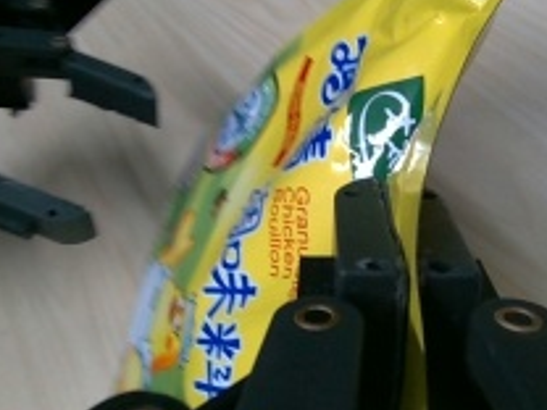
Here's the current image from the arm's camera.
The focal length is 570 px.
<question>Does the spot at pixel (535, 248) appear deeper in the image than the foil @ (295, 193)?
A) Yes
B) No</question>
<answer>A) Yes</answer>
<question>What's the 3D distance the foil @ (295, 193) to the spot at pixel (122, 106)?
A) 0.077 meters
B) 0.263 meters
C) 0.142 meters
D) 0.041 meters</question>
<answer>C) 0.142 meters</answer>
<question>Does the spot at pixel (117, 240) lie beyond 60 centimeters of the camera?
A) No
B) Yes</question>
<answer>A) No</answer>
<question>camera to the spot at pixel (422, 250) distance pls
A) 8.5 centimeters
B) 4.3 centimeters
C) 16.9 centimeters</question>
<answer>A) 8.5 centimeters</answer>
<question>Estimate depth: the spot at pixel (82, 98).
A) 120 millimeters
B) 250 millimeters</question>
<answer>B) 250 millimeters</answer>
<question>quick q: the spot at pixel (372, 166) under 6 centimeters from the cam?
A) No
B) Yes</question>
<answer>A) No</answer>
